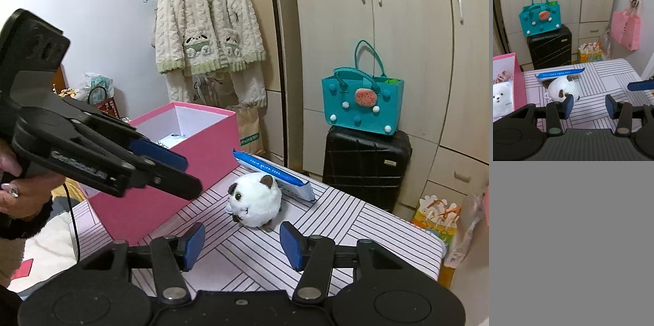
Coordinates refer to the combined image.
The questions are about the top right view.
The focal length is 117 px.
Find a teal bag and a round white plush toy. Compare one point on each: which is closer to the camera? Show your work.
Teal bag: pixel (539, 18), depth: about 70.7 cm
Round white plush toy: pixel (562, 89), depth: about 25.7 cm
Depths: 25.7 < 70.7
Closer: round white plush toy
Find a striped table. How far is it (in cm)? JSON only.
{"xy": [610, 81], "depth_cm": 38.9}
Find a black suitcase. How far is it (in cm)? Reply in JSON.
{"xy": [549, 50], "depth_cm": 88.8}
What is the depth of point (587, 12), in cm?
103.6
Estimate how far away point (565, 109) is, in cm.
10.5
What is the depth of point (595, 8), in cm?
103.7
